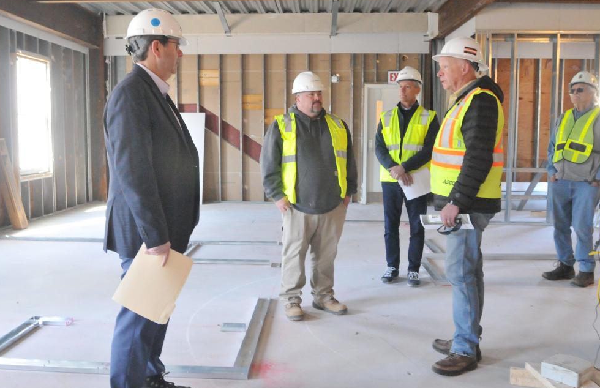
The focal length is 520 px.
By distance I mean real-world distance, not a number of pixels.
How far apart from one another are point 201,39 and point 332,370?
787cm

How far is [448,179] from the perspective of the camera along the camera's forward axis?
273 cm

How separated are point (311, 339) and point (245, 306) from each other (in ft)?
2.57

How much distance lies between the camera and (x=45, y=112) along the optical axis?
801cm

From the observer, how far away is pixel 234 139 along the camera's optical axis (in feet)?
32.0

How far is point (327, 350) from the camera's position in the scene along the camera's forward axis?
306 centimetres

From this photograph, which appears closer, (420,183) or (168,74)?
(168,74)

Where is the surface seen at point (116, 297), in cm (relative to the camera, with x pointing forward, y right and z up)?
(198, -71, -40)

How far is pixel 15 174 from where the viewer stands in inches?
274

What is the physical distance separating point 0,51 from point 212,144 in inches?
154

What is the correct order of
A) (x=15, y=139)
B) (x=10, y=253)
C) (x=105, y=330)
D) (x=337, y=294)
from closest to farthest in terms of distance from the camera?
(x=105, y=330) → (x=337, y=294) → (x=10, y=253) → (x=15, y=139)

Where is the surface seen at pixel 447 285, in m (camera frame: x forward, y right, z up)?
(4.43, 1.23, -0.77)

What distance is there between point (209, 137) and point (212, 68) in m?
1.28

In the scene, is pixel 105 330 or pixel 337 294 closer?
pixel 105 330

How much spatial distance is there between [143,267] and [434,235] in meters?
4.94

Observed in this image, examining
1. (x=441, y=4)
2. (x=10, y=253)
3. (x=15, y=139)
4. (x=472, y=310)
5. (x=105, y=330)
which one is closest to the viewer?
(x=472, y=310)

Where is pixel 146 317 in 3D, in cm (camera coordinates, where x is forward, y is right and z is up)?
(204, -61, -49)

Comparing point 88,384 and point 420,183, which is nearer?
point 88,384

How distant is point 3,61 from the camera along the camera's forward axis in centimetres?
684

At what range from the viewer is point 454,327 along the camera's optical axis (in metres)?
3.49

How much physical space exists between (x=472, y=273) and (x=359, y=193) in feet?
23.1

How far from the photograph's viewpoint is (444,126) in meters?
2.77

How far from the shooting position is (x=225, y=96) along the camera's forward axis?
380 inches
